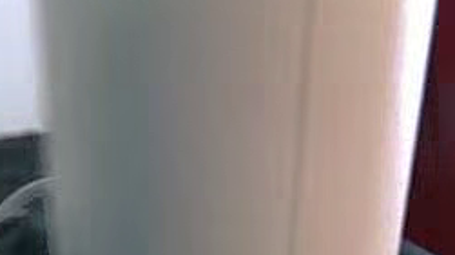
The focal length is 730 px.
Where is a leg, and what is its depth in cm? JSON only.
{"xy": [231, 190], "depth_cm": 5.6}
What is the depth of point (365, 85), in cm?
5.5
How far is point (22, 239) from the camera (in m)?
0.070
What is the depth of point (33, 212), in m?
0.074
